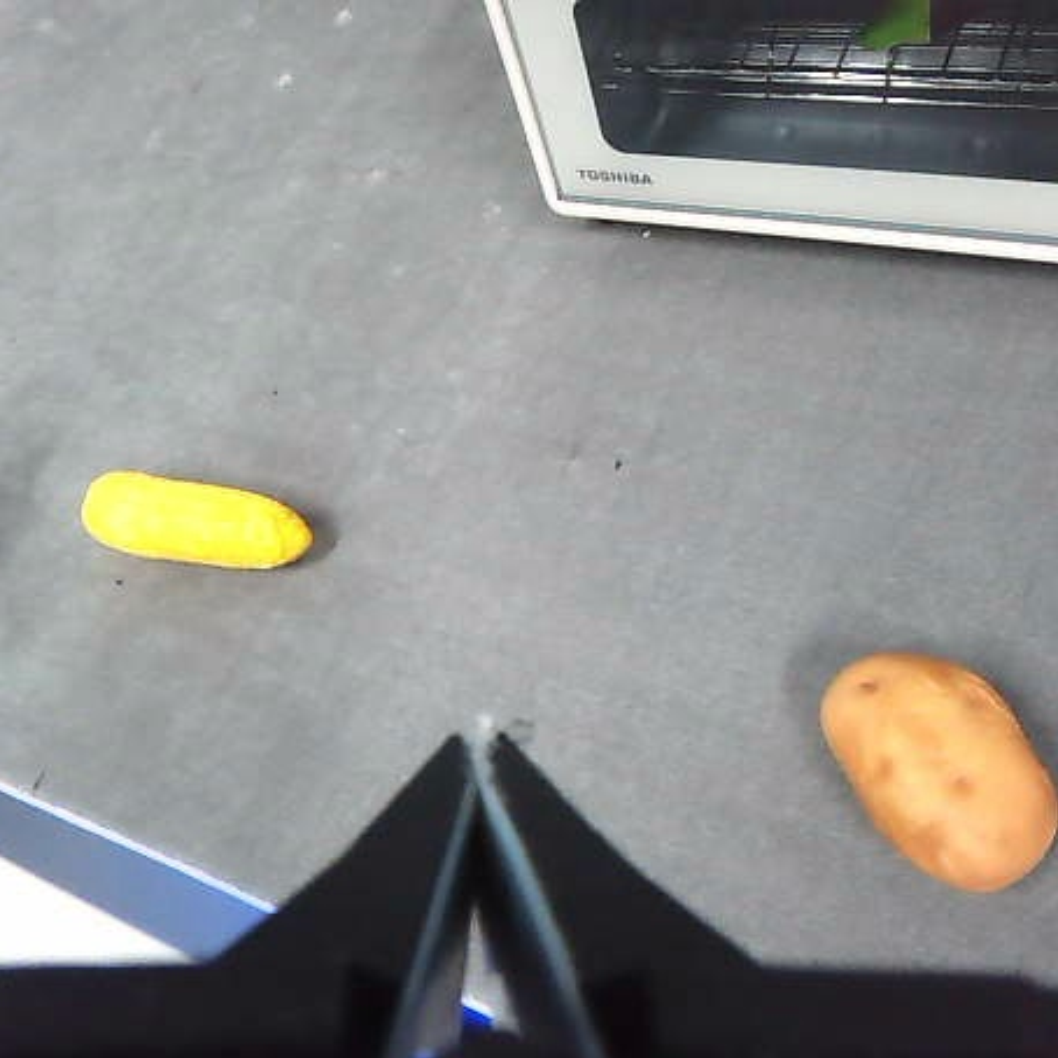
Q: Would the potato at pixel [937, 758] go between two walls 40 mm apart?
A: no
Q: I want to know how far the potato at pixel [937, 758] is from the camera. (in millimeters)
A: 360 mm
